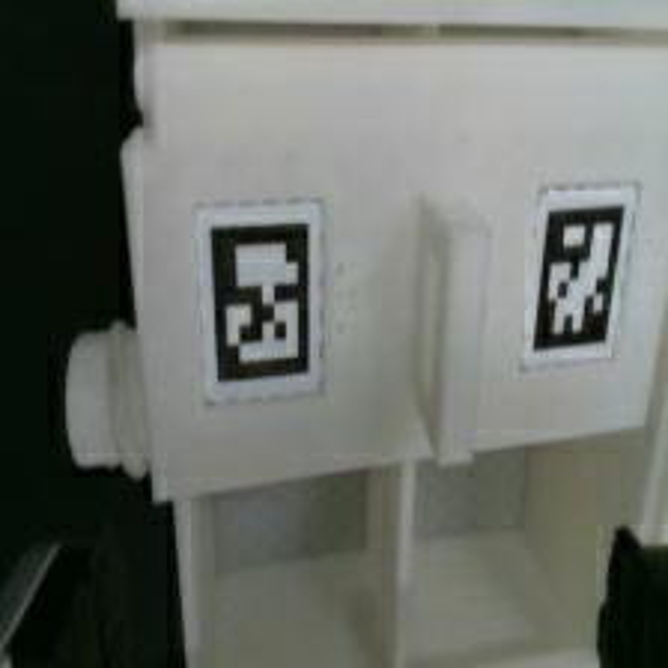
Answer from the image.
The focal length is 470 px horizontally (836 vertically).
Depth of the point at (377, 421) from the viewer? A rough figure will do. Use a full sentence. The range from the camera to the point at (377, 421) is 0.11 m.
Depth of the point at (108, 413) from the viewer? A rough figure will do. Use a full sentence. The range from the camera to the point at (108, 413) is 0.12 m.
Depth of the point at (353, 413) from the viewer? A rough figure will do. Use a full sentence. The range from the camera to the point at (353, 413) is 0.11 m.
Depth of the point at (505, 222) from the viewer? A rough figure will do. Use a full sentence. The range from the camera to the point at (505, 222) is 0.11 m.
Depth of the point at (129, 392) from the viewer? A rough figure will do. Use a full sentence. The range from the camera to the point at (129, 392) is 0.12 m.
Depth of the point at (189, 263) from the viewer? A rough figure will do. Use a full sentence. The range from the camera to the point at (189, 263) is 0.10 m.
